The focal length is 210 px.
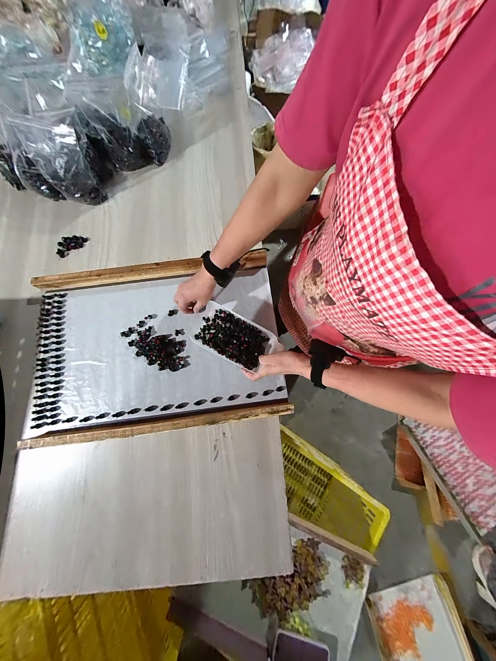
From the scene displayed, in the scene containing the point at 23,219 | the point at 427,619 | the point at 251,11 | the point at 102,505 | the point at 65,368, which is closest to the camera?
the point at 102,505

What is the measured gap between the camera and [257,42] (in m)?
1.310

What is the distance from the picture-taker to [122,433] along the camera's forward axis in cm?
44.8

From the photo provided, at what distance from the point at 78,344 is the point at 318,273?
58.2 cm

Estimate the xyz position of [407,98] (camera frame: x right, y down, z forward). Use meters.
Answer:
(0.108, -0.157, 0.141)

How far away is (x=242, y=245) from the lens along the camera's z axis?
14.48 inches

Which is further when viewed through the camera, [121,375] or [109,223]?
[109,223]

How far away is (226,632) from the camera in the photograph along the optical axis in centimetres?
67.1

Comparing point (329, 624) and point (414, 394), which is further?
point (329, 624)

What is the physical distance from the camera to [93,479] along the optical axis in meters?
0.472

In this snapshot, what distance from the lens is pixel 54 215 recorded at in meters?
0.574

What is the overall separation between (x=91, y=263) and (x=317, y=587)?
1.199 meters

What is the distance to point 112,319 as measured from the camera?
533mm

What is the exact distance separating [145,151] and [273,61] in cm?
148.5

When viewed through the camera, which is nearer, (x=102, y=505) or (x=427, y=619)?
(x=102, y=505)

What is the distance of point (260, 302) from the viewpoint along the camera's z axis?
1.787 ft

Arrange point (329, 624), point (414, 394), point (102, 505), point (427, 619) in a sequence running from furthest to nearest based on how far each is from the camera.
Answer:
point (427, 619), point (329, 624), point (102, 505), point (414, 394)

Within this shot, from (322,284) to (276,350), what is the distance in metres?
0.186

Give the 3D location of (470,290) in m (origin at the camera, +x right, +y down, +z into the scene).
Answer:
(0.157, -0.029, 0.147)

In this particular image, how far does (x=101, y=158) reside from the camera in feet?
1.920

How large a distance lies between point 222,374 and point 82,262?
491mm

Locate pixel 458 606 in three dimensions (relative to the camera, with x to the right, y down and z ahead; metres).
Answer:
(0.943, 1.237, 0.937)

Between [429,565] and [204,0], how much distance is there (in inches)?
94.50
